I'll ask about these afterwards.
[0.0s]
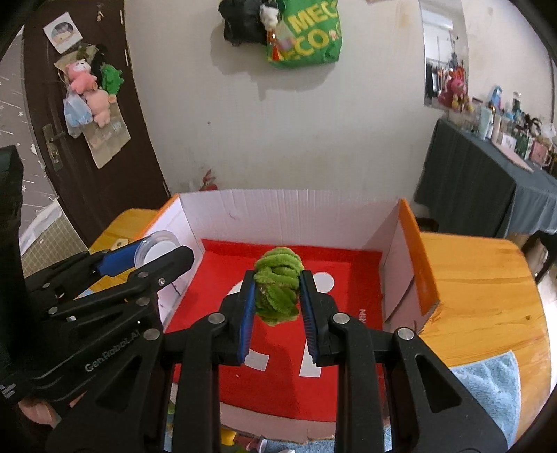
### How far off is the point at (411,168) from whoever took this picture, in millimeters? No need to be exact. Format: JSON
{"estimate_mm": 1050}

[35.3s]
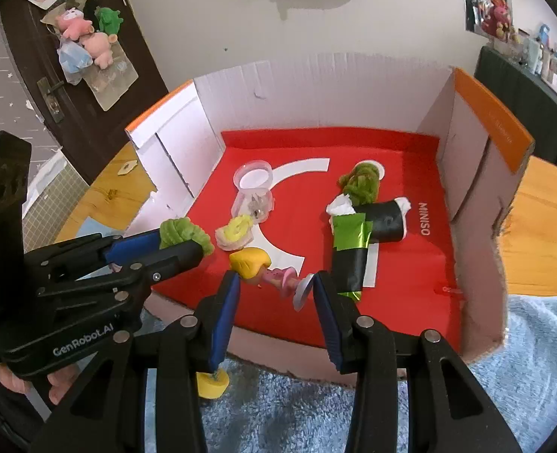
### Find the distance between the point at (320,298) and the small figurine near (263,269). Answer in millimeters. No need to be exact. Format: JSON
{"estimate_mm": 35}

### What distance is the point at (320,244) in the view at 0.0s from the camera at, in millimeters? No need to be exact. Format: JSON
{"estimate_mm": 268}

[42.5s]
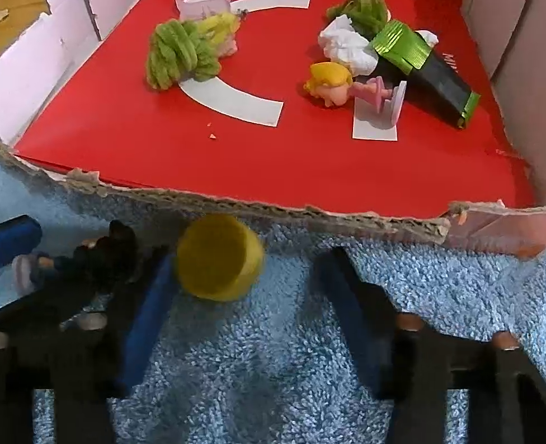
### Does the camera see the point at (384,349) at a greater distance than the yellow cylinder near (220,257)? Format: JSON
{"estimate": false}

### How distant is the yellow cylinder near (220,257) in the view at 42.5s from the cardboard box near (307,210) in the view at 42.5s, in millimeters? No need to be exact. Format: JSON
{"estimate_mm": 41}

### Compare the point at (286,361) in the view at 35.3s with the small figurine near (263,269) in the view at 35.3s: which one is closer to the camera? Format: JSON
{"estimate": "point at (286,361) in the view at 35.3s"}

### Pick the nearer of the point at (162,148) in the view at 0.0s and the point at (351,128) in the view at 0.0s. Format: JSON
{"estimate": "point at (351,128) in the view at 0.0s"}

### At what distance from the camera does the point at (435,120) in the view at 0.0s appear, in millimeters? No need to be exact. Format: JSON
{"estimate_mm": 826}

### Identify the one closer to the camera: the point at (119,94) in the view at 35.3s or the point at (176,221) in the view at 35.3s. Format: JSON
{"estimate": "point at (176,221) in the view at 35.3s"}

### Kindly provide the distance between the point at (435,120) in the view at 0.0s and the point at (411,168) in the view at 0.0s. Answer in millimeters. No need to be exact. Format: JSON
{"estimate_mm": 332}

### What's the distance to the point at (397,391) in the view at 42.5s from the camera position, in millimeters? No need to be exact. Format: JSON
{"estimate_mm": 66}

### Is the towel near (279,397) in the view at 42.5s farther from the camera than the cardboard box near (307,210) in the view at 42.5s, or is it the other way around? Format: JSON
{"estimate": "towel"}

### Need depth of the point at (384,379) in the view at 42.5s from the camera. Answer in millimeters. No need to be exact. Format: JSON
{"estimate_mm": 70}

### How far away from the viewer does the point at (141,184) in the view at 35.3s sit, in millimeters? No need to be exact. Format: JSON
{"estimate_mm": 316}

